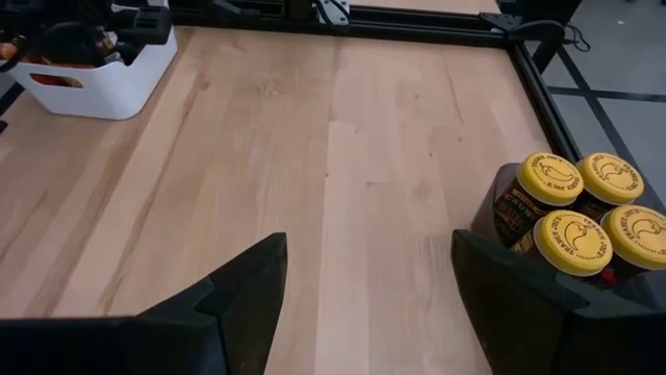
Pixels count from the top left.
Would moving right or moving left take the gripper toward the yellow lid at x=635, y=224?

right

i'm wondering: would 0.27 m forward take the fingertips past the yellow-lidded jar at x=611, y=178? Answer yes or no.

Yes.

To place the yellow-lidded jar at the horizontal centre of the image, should we move it left or right?

left

Is it true that advancing the gripper 0.3 m would make its fingertips undershoot the yellow lid? Answer yes or no.

No.

